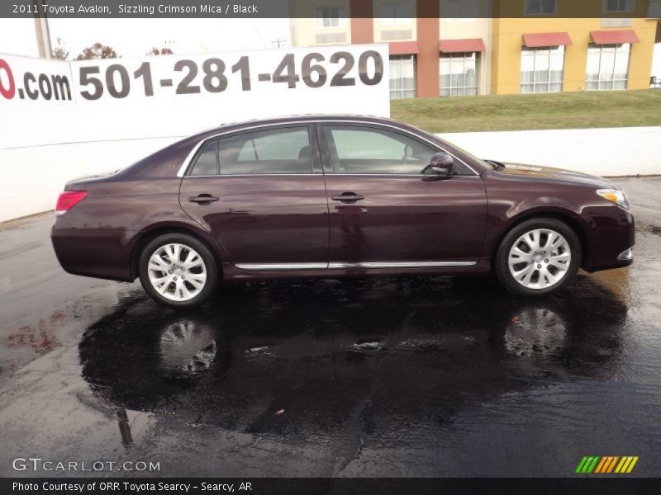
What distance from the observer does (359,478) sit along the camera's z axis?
8.18ft

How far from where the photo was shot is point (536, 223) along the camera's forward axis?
4609 millimetres

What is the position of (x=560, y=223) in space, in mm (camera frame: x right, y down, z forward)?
(2012, -206, 4621)

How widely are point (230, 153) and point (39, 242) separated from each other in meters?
5.12

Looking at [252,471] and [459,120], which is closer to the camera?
[252,471]

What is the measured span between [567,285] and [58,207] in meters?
4.62

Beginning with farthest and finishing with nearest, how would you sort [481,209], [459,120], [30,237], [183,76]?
1. [459,120]
2. [183,76]
3. [30,237]
4. [481,209]

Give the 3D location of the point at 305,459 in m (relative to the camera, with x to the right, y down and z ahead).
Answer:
(-0.13, 1.06, 2.64)

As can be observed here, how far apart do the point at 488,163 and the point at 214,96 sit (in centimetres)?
894

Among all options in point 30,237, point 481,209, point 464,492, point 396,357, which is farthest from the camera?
point 30,237

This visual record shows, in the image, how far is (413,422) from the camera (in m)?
2.92

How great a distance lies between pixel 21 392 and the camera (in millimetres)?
3477

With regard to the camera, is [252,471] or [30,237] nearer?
[252,471]

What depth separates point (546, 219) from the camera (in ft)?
15.2

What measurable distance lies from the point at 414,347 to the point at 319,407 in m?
1.03

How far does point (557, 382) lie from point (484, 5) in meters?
34.5

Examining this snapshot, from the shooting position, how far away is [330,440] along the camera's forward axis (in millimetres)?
2793

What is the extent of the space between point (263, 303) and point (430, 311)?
1556mm

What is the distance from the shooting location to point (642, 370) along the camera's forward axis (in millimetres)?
3398

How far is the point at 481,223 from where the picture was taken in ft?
15.0

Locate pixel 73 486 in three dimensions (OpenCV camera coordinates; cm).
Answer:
(-123, 115, 254)

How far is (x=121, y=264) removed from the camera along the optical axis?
4.72 metres

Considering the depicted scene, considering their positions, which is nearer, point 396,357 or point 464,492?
point 464,492
